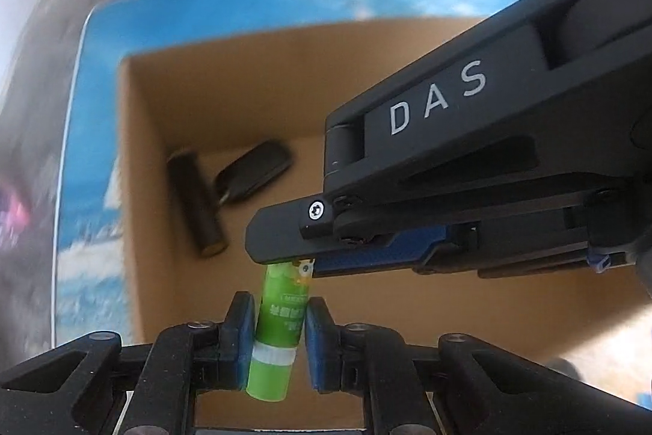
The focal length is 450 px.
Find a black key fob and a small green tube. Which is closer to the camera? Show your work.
Black key fob: at (254, 171), depth ≈ 31.5 cm
Small green tube: at (273, 334), depth ≈ 12.8 cm
Comparison: 12.8 < 31.5
Answer: small green tube
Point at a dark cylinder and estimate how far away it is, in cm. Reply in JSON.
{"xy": [196, 203], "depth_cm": 29.6}
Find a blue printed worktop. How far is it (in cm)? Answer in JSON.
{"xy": [86, 189], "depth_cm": 32.2}
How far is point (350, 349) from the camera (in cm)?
9.9
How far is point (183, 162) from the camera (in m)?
0.31
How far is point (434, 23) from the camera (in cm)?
26.2
